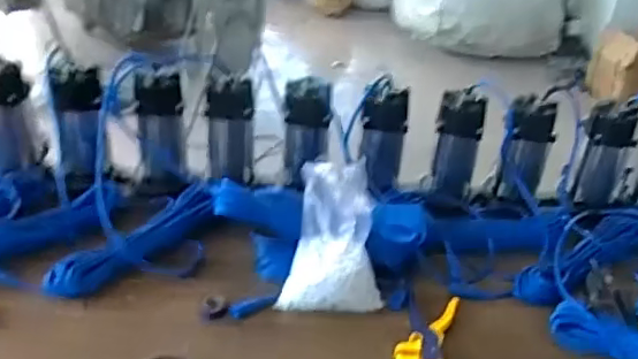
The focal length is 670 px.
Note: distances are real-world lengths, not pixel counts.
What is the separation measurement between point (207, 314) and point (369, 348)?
0.839 ft

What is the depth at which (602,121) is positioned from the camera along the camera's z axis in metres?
1.280

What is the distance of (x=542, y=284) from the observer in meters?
1.100

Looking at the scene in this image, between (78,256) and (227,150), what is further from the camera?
(227,150)

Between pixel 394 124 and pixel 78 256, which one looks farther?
pixel 394 124

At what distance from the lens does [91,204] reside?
1197 millimetres

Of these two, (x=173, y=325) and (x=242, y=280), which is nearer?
(x=173, y=325)

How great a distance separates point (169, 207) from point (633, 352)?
0.818 metres

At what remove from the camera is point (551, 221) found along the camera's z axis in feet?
3.976

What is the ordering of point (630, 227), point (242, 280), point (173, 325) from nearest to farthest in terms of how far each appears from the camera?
point (173, 325), point (242, 280), point (630, 227)

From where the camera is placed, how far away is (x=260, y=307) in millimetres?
1080

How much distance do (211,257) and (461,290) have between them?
42.9 centimetres

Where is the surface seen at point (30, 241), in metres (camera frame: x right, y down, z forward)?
(-0.484, 0.105, 1.169)

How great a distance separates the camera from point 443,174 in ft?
4.373

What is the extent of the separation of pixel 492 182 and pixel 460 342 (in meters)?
0.427

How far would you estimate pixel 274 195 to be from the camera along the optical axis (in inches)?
50.32

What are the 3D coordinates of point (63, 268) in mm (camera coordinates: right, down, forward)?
(-395, 140, 1073)

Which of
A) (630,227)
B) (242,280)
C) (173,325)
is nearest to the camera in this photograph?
(173,325)

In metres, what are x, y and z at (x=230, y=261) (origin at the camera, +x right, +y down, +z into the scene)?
(-0.150, 0.142, 1.162)

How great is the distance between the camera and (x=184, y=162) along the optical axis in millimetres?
1330

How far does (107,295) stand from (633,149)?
3.325 ft

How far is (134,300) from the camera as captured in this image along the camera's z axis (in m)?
1.055

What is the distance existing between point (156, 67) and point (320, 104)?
0.299 meters
